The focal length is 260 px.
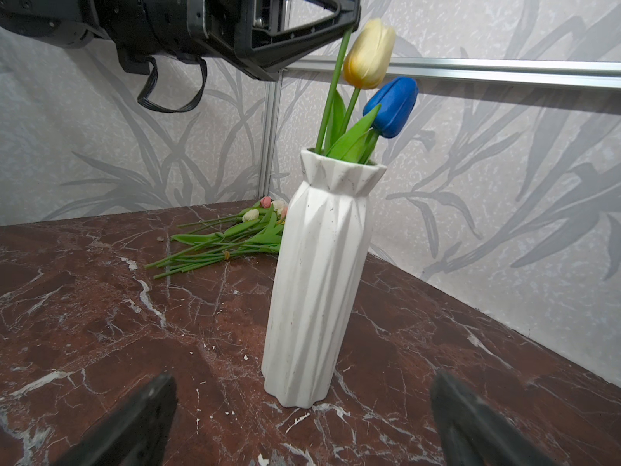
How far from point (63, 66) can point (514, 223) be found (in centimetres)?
91.5

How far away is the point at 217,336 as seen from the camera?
337mm

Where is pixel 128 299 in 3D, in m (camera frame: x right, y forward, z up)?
(-0.260, 0.361, -0.089)

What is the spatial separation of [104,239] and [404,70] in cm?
67.3

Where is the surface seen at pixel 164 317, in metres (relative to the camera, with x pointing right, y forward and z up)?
(-0.199, 0.347, -0.107)

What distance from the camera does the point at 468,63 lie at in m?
0.479

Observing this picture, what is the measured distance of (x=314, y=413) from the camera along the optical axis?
0.277 meters

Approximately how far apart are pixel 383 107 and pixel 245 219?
500mm

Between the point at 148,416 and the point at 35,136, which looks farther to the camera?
the point at 35,136

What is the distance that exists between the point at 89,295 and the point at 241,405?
269mm

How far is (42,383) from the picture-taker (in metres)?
0.244

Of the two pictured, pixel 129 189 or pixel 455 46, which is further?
pixel 129 189

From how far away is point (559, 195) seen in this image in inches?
18.04

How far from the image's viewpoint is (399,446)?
0.266m

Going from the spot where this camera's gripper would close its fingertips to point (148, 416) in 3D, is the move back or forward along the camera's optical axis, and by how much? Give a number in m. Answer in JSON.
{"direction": "back", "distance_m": 0.019}

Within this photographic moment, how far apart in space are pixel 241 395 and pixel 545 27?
0.672m

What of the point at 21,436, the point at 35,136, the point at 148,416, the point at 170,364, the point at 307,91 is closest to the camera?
the point at 148,416

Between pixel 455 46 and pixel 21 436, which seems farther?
pixel 455 46

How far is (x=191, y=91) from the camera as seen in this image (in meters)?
0.683

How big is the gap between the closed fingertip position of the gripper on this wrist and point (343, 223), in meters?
0.126

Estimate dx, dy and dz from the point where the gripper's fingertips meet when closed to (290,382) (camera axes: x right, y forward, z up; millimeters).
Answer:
(-15, 166, -88)

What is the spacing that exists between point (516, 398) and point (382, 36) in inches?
16.85

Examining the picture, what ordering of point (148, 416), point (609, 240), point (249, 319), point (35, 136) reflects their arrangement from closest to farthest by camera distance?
point (148, 416) < point (249, 319) < point (609, 240) < point (35, 136)

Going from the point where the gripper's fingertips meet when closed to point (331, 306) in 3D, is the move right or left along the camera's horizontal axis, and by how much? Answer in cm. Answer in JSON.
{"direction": "right", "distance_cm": 2.3}

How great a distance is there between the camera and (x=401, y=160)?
2.048 ft

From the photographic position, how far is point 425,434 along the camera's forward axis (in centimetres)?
28.3

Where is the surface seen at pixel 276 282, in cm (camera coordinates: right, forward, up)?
(-3.3, 24.8, -4.5)
